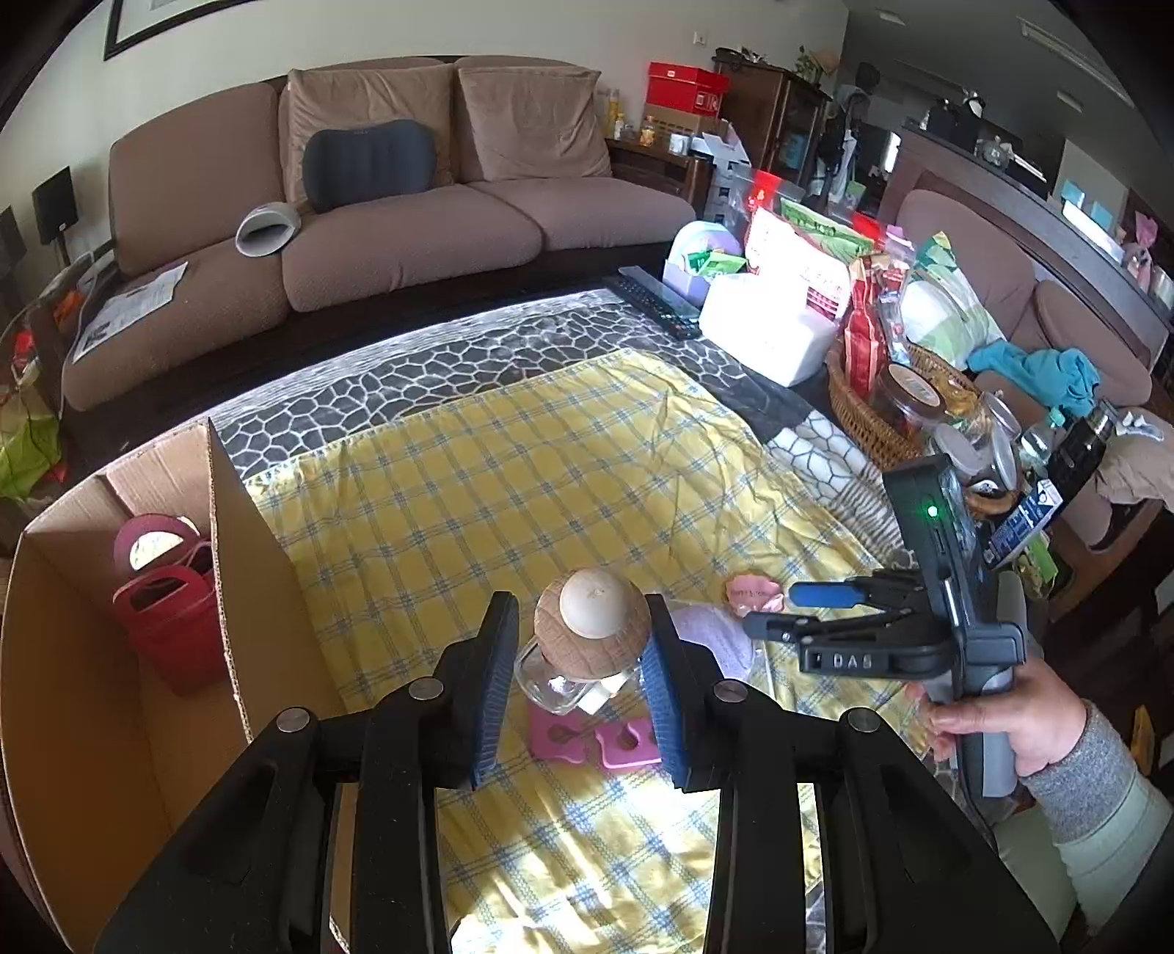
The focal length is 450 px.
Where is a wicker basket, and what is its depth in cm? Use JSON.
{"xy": [886, 448], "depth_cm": 41.1}
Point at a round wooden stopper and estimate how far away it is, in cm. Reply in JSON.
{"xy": [613, 647], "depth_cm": 10.3}
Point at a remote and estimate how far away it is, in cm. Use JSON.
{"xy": [650, 296], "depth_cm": 63.8}
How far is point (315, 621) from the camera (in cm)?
27.7
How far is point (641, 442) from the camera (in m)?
0.45
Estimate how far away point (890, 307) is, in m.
0.48
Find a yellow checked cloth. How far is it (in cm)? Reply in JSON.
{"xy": [613, 461], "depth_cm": 41.9}
